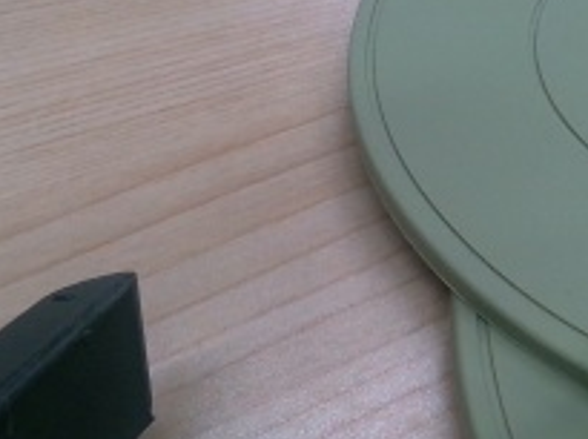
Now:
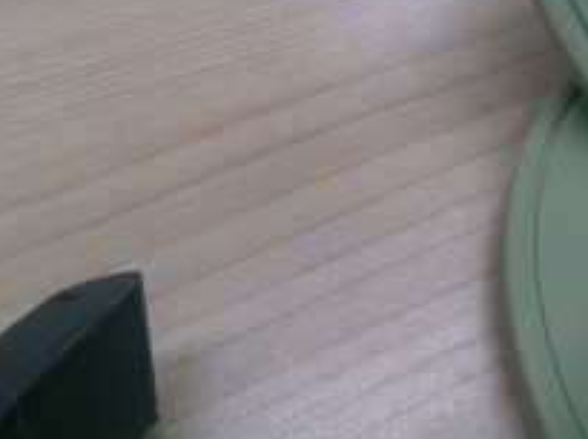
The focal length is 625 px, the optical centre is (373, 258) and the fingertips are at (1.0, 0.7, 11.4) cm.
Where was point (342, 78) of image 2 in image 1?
[300, 118]
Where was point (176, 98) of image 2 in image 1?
[132, 139]
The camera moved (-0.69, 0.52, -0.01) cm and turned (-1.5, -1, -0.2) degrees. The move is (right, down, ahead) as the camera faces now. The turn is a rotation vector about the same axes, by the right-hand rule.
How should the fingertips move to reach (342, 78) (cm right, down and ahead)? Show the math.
In image 1: (300, 118)
Lens distortion: small
With the camera's turn undone = (300, 118) rotated by (1.5, 1, 0.2) degrees = (311, 101)
Shift in x = 311 − 342 = -31 px
Pixels from centre = 311 − 373 = -62 px
Depth = (focal length × move right − pixels from centre × move ahead) / shift = (625 × (-0.69) − (-62) × (-0.01)) / (-31) = (-431.25 − 0.62) / (-31) = -431.87 / (-31) = 13.9 cm
Right of the camera = (x − centre x) × depth / focal length = (342 − 373) × 13.9 / 625 = -0.7 cm
Down from the camera = (y − centre y) × depth / focal length = (78 − 258) × 13.9 / 625 = -4.0 cm
From the fingertips = (right, down, depth) − fingertips = (-0.7, -4.0, 13.9) − (1.0, 0.7, 11.4) = (-1.7, -4.7, 2.5) cm
Is that point where the fingertips would close? no
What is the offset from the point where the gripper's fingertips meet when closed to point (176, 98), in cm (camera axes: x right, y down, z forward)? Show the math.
In image 1: (132, 139)
Lens distortion: small
With the camera's turn undone = (132, 139) rotated by (1.5, 1, 0.2) degrees = (144, 122)
Shift in x = 144 − 176 = -32 px
Pixels from centre = 144 − 373 = -229 px
Depth = (focal length × move right − pixels from centre × move ahead) / shift = (625 × (-0.69) − (-229) × (-0.01)) / (-32) = (-431.25 − 2.29) / (-32) = -433.54 / (-32) = 13.5 cm
Right of the camera = (x − centre x) × depth / focal length = (176 − 373) × 13.5 / 625 = -4.3 cm
Down from the camera = (y − centre y) × depth / focal length = (98 − 258) × 13.5 / 625 = -3.5 cm
From the fingertips = (right, down, depth) − fingertips = (-4.3, -3.5, 13.5) − (1.0, 0.7, 11.4) = (-5.3, -4.2, 2.1) cm
Is that point where the fingertips would close? no
